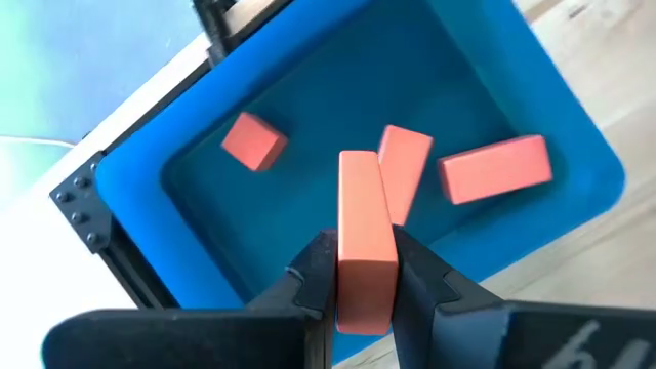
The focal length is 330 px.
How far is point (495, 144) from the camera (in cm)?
21.5
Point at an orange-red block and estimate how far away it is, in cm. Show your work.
Pixel: (488, 170)
Opposite edges: (488, 146), (500, 192)
Size in the image = √((500 − 488)² + (192 − 146)²) = 48 px
Physical size ≈ 3.1 cm
Depth = focal length × physical size / size in the image = 330 × 3.1 / 48 = 21.3 cm
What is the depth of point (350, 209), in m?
0.098
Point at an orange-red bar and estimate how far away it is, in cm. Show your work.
Pixel: (367, 264)
Opposite edges: (339, 242), (395, 243)
Size in the image = √((395 − 339)² + (243 − 242)²) = 56 px
Physical size ≈ 1.5 cm
Depth = focal length × physical size / size in the image = 330 × 1.5 / 56 = 8.8 cm
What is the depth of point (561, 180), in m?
0.209
